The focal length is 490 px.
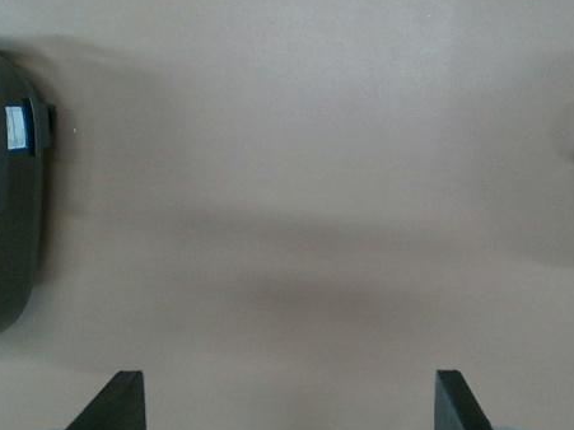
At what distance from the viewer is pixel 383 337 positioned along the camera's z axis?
0.614m

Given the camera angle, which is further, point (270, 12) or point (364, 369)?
point (364, 369)

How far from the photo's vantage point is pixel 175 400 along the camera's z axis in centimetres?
66.6

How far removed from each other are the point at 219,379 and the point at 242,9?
45.9 centimetres

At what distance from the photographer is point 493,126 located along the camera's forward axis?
54.9 centimetres

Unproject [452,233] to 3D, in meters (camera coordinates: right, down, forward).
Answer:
(0.198, 0.022, 0.578)

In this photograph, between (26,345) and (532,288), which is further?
(26,345)

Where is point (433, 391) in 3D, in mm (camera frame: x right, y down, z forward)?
(185, 223, 619)

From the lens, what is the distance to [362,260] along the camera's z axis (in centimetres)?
59.8

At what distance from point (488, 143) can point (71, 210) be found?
20.16 inches

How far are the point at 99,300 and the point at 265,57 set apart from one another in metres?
0.371

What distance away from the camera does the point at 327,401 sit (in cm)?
64.0

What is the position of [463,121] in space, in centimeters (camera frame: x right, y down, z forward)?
(20.4, -10.8, 55.2)

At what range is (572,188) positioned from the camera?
55.1 cm

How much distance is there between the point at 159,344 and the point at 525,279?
0.464 metres

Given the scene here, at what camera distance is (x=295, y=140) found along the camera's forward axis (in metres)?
0.580

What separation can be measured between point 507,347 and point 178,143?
1.553 ft

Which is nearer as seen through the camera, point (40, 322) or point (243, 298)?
point (243, 298)

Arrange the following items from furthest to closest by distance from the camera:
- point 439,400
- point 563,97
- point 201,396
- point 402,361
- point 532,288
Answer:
point 201,396, point 402,361, point 532,288, point 563,97, point 439,400

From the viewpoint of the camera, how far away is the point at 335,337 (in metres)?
0.622

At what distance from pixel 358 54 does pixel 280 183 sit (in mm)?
176

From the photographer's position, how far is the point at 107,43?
1.923 ft

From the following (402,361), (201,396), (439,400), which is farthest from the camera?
(201,396)
